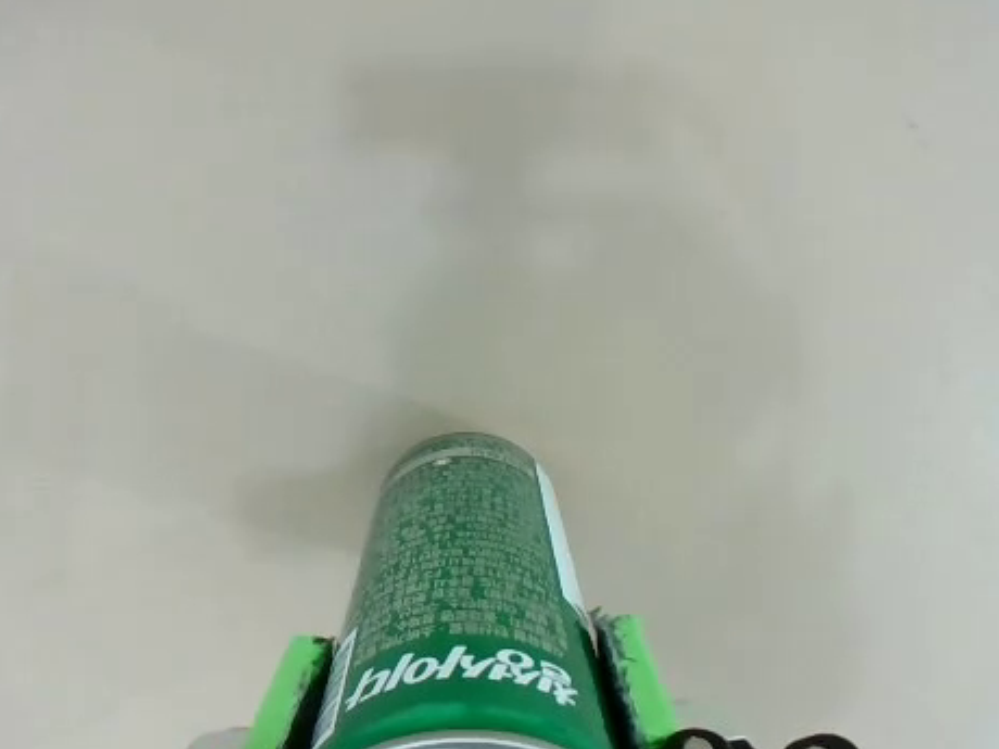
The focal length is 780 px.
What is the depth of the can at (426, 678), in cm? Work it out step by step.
Actual size: about 4.2 cm
Opposite edges: (327, 683), (598, 670)
Apparent size = sqrt((598 - 327)^2 + (683 - 670)^2) = 271 px
Depth = focal length * actual size / apparent size = 780 * 4.2 / 271 = 12.1 cm
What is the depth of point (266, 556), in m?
0.24
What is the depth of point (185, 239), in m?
0.20
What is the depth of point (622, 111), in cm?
19.4
